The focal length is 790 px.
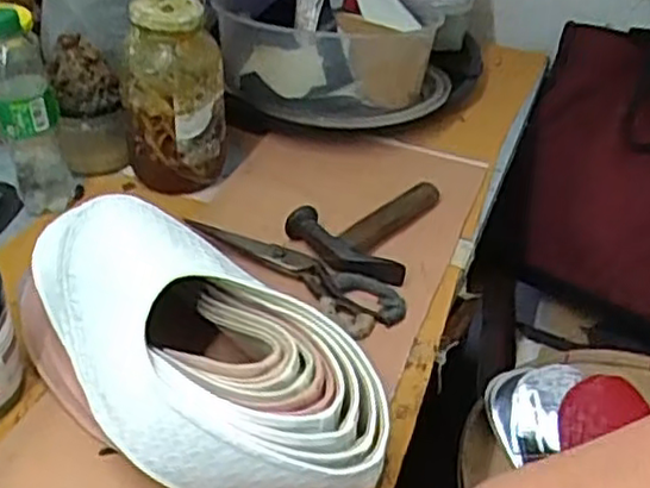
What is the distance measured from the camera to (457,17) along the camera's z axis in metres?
0.996

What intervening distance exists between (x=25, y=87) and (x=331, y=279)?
0.984ft

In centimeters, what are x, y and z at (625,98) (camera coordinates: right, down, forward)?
(37.7, -18.3, 100.8)

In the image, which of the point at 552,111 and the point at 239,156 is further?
the point at 552,111

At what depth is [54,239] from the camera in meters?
0.556

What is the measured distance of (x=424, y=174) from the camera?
2.623 feet

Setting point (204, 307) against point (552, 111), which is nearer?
point (204, 307)

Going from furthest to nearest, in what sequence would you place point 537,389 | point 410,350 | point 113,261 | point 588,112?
point 588,112, point 537,389, point 410,350, point 113,261

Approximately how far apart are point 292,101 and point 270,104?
2.3 cm

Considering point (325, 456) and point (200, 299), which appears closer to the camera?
point (325, 456)

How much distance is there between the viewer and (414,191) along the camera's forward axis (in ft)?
2.526

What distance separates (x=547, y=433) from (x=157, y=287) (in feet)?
1.416

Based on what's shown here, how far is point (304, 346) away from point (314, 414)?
5.8cm

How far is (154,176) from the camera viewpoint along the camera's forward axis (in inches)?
29.52

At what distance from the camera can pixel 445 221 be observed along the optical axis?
758 mm

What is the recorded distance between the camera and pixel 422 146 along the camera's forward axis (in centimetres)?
86.5

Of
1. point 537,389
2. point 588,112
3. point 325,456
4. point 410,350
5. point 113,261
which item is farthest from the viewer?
point 588,112

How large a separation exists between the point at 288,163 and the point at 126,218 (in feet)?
0.910

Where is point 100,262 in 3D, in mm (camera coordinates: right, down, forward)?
(-153, 13, 539)

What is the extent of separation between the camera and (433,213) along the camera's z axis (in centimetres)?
76.0

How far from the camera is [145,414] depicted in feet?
1.611

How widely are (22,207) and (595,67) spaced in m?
0.723

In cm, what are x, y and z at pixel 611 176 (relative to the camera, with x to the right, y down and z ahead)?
(35.0, -8.2, 98.2)
